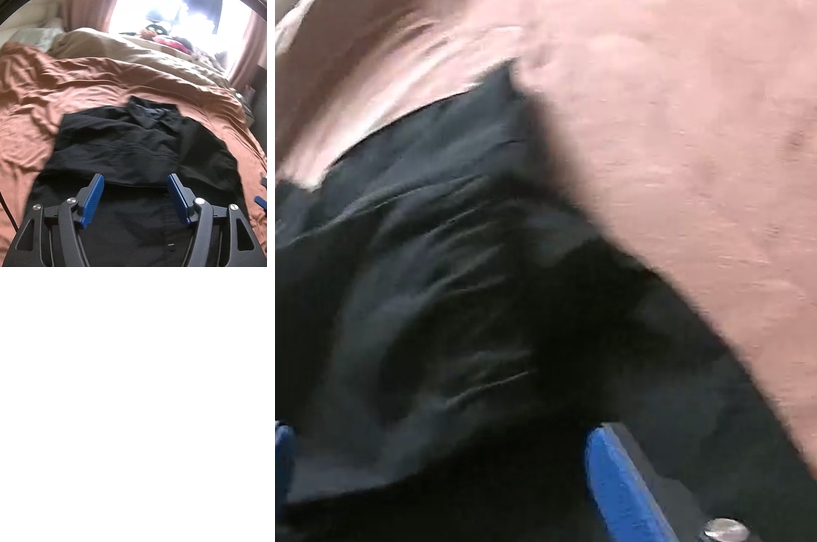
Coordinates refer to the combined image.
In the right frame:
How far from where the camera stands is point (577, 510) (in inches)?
8.95

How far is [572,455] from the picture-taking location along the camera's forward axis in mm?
238

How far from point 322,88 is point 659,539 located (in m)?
0.593

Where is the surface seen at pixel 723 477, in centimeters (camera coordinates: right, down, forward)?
(7.3, 7.9, 18.8)

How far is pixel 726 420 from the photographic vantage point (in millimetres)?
201

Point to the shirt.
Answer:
(415, 318)

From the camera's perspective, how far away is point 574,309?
0.245 m

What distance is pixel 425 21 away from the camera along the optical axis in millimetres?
488

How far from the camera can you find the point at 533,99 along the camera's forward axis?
347mm

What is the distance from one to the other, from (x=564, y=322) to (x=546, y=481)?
0.252 ft

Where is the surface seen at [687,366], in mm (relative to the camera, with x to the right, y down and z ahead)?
(63, 40, 221)

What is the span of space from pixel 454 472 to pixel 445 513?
0.024 m

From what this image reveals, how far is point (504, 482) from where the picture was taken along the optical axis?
0.246 m

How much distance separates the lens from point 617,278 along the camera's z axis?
243 mm
